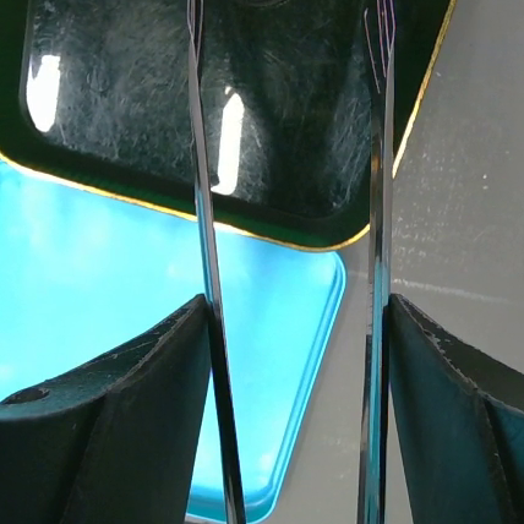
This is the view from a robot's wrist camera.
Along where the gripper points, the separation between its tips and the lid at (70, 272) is 6 centimetres.
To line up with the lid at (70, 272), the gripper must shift left.
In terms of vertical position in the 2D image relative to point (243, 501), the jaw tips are further up.
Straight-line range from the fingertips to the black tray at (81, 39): 16 centimetres.
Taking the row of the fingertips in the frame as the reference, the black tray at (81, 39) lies above it.
